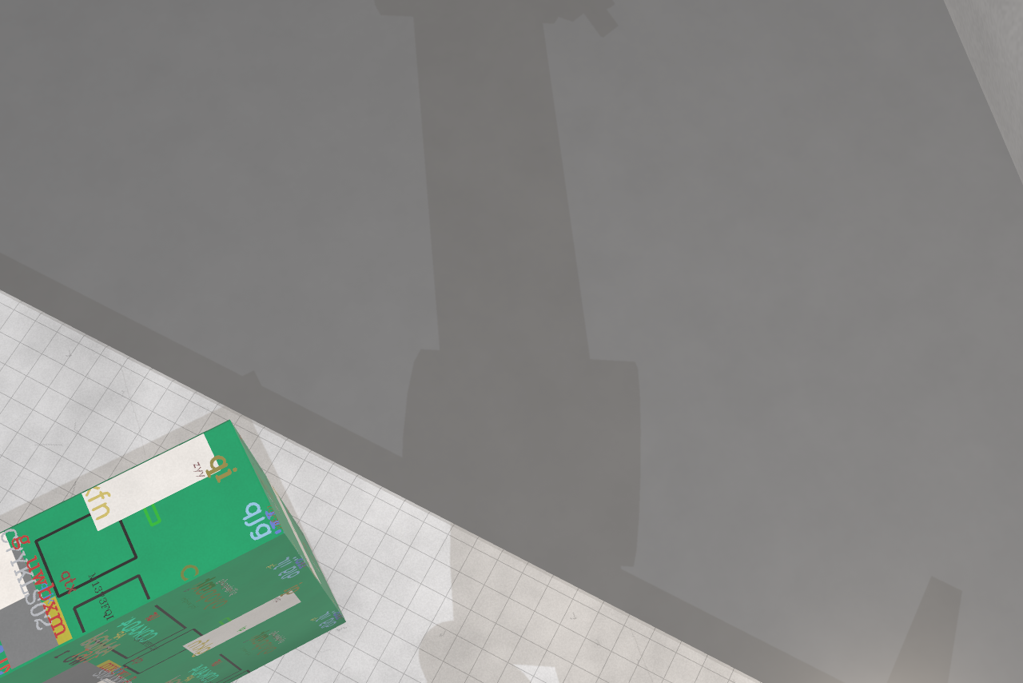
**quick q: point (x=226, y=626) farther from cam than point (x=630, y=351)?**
No.

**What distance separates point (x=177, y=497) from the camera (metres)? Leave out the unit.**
0.5

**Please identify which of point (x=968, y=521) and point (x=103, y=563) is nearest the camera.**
point (x=103, y=563)

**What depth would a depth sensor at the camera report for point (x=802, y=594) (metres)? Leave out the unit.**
1.3

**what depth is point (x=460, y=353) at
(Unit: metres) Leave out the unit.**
1.4

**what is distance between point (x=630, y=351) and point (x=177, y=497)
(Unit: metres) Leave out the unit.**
0.9

